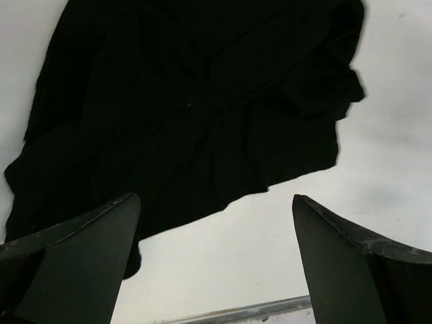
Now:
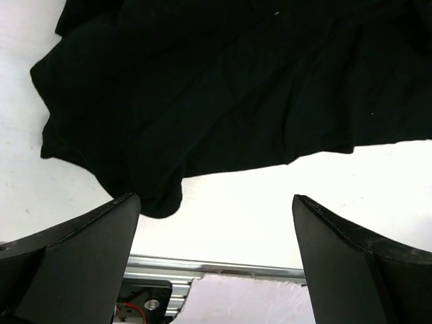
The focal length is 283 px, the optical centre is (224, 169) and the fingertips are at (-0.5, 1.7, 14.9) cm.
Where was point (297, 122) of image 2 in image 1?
[221, 175]
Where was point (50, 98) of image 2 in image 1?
[22, 190]
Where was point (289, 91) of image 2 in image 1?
[210, 154]
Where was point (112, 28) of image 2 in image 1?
[74, 130]
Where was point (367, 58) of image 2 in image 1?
[258, 123]
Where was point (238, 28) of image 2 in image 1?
[164, 118]
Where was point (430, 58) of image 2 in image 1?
[299, 117]
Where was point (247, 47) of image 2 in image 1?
[173, 129]
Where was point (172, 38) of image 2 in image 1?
[119, 132]
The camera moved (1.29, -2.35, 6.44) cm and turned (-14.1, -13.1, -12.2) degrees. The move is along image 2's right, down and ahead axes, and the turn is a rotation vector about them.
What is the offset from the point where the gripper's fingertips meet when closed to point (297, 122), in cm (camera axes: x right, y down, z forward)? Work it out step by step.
In image 1: (221, 175)
Lens distortion: small, but the parallax is too slight for a reliable depth
Depth ≈ 26.6 cm
Right of the camera = (x - centre x) × depth / focal length = (297 - 224) × 26.6 / 283 = 6.9 cm
Down from the camera = (y - centre y) × depth / focal length = (122 - 169) × 26.6 / 283 = -4.4 cm
From the fingertips = (right, down, depth) - fingertips = (6.9, -4.4, 26.6) - (-0.5, 1.7, 14.9) = (7.4, -6.1, 11.7) cm
Between the fingers? no
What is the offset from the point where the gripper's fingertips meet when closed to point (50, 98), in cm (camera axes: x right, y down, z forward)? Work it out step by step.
In image 1: (22, 190)
Lens distortion: small
With the camera's turn undone = (22, 190) rotated by (14.1, 13.1, 12.2) degrees = (110, 89)
Disparity in x = 110 - 50 = 60 px
Pixels from centre = 110 - 224 = -114 px
Depth = (focal length × move right - pixels from centre × move ahead) / disparity = (283 × 1.29 - (-114) × 6.44) / 60 = (365.07 - (-734.16)) / 60 = 1099.23 / 60 = 18.3 cm
Right of the camera = (x - centre x) × depth / focal length = (50 - 224) × 18.3 / 283 = -11.3 cm
Down from the camera = (y - centre y) × depth / focal length = (98 - 169) × 18.3 / 283 = -4.6 cm
From the fingertips = (right, down, depth) - fingertips = (-11.3, -4.6, 18.3) - (-0.5, 1.7, 14.9) = (-10.8, -6.3, 3.4) cm
Between the fingers? no
